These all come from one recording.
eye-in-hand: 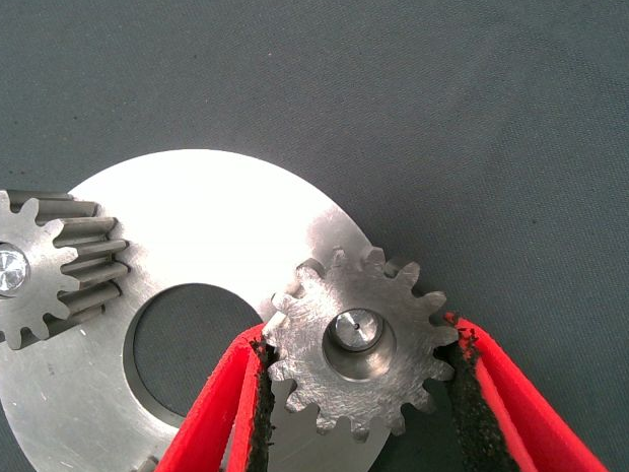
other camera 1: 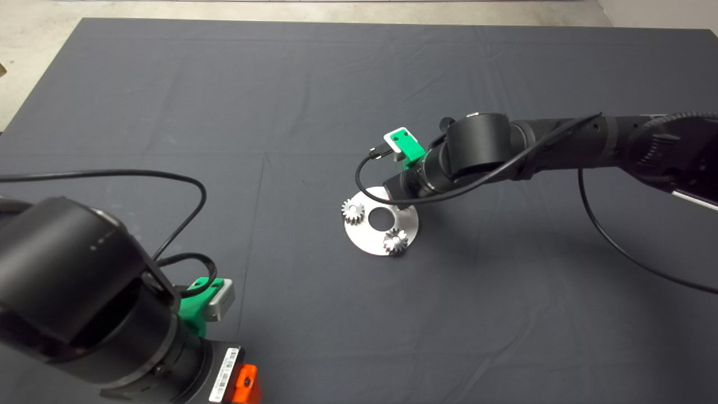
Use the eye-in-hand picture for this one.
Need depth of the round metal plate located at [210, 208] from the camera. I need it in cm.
Approximately 12.9 cm
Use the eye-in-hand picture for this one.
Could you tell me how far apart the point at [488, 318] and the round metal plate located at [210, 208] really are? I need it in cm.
Approximately 10.4 cm
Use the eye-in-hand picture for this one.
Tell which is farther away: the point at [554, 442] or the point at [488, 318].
The point at [488, 318]
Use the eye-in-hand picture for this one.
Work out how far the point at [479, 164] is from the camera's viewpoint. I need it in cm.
Approximately 13.3 cm
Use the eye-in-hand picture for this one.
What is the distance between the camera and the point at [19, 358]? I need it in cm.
Approximately 13.7 cm
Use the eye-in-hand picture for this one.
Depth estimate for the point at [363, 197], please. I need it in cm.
Approximately 13.5 cm
